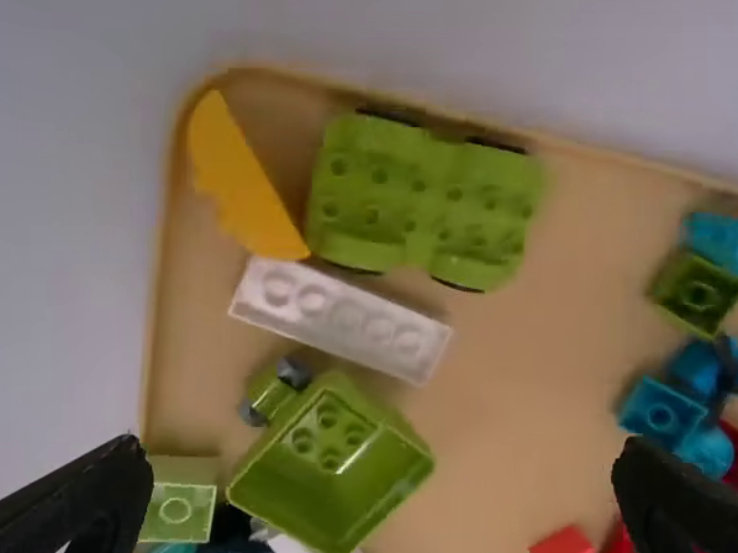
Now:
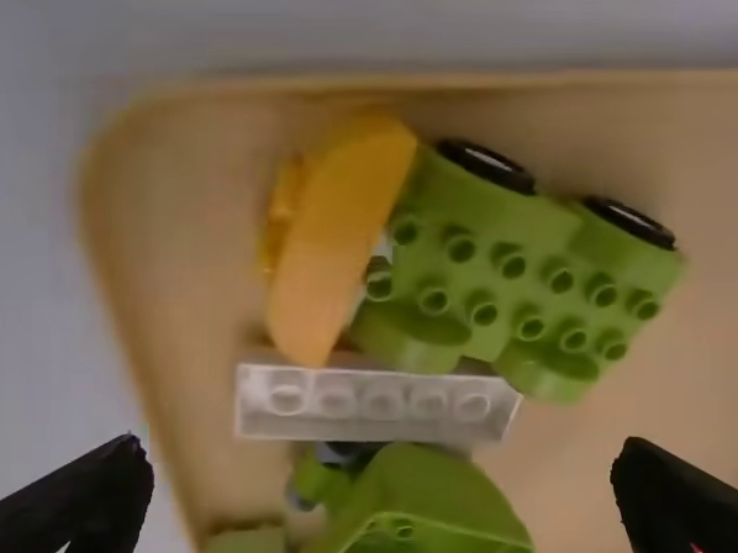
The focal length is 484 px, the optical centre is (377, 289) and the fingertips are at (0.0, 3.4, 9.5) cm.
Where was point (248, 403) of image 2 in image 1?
[245, 293]
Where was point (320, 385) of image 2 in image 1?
[302, 296]
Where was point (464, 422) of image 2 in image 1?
[400, 363]
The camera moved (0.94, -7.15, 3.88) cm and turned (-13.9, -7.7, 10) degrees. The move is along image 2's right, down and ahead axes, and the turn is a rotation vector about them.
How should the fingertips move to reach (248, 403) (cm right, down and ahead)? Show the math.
In image 1: (245, 293)
Lens distortion: small
Corrected for the turn = (245, 293) rotated by (13.9, 7.7, -10) degrees = (303, 193)
Shift in y = 193 − 403 = -210 px
Pixels from centre = 193 − 289 = -96 px
Depth = (focal length × move down − pixels from centre × move ahead) ÷ shift = (484 × (-7.15) − (-96) × 3.88) ÷ (-210) = (-3460.6 − (-372.48)) ÷ (-210) = -3088.12 ÷ (-210) = 14.7 cm
Right of the camera = (x − centre x) × depth ÷ focal length = (248 − 377) × 14.7 ÷ 484 = -3.9 cm
Down from the camera = (y − centre y) × depth ÷ focal length = (403 − 289) × 14.7 ÷ 484 = 3.5 cm
From the fingertips = (right, down, depth) − fingertips = (-3.9, 3.5, 14.7) − (0.0, 3.4, 9.5) = (-3.9, 0.1, 5.2) cm
Is that point where the fingertips would close? no
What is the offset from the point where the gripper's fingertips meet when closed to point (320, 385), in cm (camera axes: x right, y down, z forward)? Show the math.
In image 1: (302, 296)
Lens distortion: small
Corrected for the turn = (302, 296) rotated by (13.9, 7.7, -10) degrees = (359, 185)
Shift in y = 185 − 385 = -200 px
Pixels from centre = 185 − 289 = -104 px
Depth = (focal length × move down − pixels from centre × move ahead) ÷ shift = (484 × (-7.15) − (-104) × 3.88) ÷ (-200) = (-3460.6 − (-403.52)) ÷ (-200) = -3057.08 ÷ (-200) = 15.3 cm
Right of the camera = (x − centre x) × depth ÷ focal length = (320 − 377) × 15.3 ÷ 484 = -1.8 cm
Down from the camera = (y − centre y) × depth ÷ focal length = (385 − 289) × 15.3 ÷ 484 = 3.0 cm
From the fingertips = (right, down, depth) − fingertips = (-1.8, 3.0, 15.3) − (0.0, 3.4, 9.5) = (-1.8, -0.4, 5.8) cm
Is that point where the fingertips would close? no
